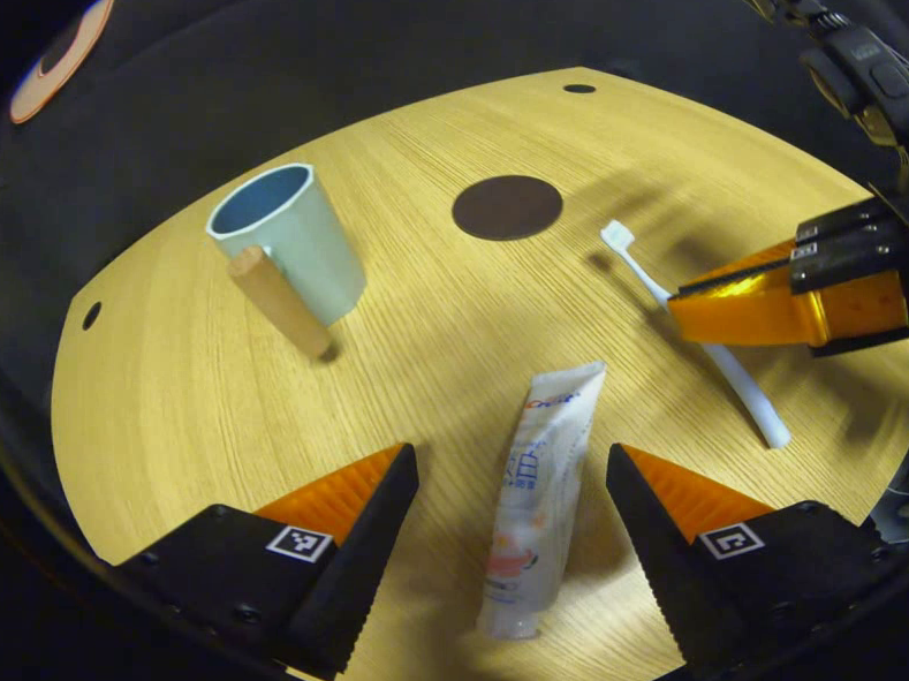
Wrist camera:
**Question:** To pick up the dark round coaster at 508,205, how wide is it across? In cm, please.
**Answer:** 8.3

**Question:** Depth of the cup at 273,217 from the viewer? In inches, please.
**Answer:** 6.1

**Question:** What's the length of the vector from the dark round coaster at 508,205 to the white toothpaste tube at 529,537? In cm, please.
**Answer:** 24.5

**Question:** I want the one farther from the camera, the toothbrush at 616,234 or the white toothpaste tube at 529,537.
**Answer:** toothbrush

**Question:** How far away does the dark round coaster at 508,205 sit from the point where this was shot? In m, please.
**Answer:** 0.274

